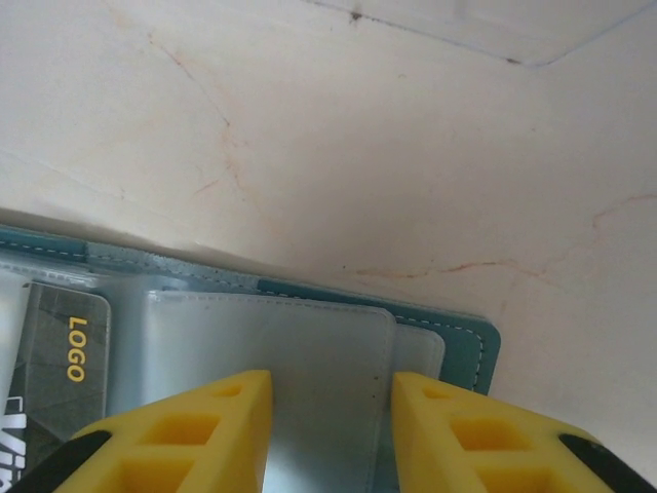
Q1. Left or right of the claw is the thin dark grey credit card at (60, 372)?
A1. Hmm, left.

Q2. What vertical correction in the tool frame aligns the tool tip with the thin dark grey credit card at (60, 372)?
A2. Jog 0.4 centimetres up.

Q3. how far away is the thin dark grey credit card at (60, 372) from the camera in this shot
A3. The camera is 9.3 centimetres from the thin dark grey credit card at (60, 372).

